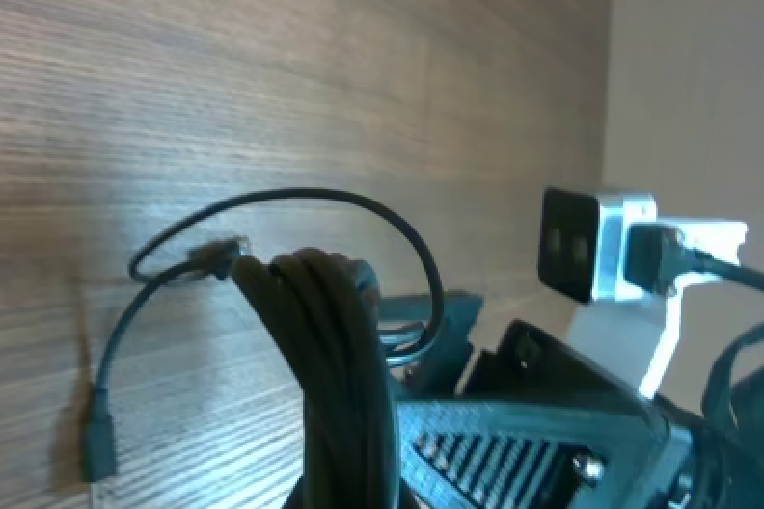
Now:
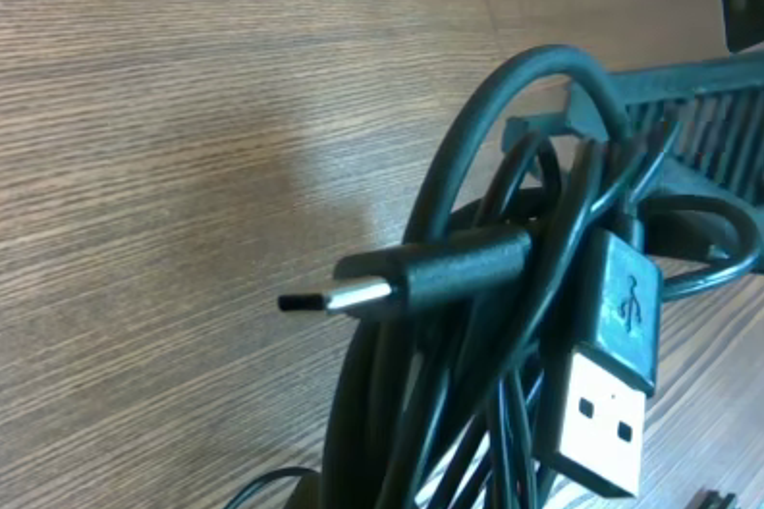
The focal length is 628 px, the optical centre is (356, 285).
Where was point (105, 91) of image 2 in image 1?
[78, 48]
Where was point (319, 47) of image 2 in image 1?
[285, 77]
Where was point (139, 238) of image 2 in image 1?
[65, 210]
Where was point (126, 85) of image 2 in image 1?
[100, 50]
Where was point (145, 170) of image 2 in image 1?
[92, 142]
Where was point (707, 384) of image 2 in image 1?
hidden
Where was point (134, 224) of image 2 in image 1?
[64, 194]
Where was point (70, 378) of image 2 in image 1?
out of view
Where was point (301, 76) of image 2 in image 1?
[262, 99]
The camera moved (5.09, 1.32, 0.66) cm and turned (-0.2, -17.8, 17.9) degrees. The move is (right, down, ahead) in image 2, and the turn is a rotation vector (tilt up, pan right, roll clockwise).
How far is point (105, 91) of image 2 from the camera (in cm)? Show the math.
Same point in image 1: (78, 48)
Lens distortion: small
Without the rotation = (78, 48) rotated by (0.2, 17.8, -17.9) degrees = (234, 127)
Parallax in x = 234 − 105 = 129 px
Pixels from centre = 234 − 356 = -122 px
Depth = (focal length × move right − pixels from centre × move ahead) ÷ parallax = (628 × 5.09 − (-122) × 0.66) ÷ 129 = (3196.52 − (-80.52)) ÷ 129 = 3277.04 ÷ 129 = 25.4 cm
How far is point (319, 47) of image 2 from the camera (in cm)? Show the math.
Same point in image 1: (285, 77)
Lens distortion: small
Without the rotation = (285, 77) rotated by (0.2, 17.8, -17.9) degrees = (417, 77)
Parallax in x = 417 − 319 = 98 px
Pixels from centre = 417 − 356 = 61 px
Depth = (focal length × move right − pixels from centre × move ahead) ÷ parallax = (628 × 5.09 − 61 × 0.66) ÷ 98 = (3196.52 − 40.26) ÷ 98 = 3156.26 ÷ 98 = 32.2 cm
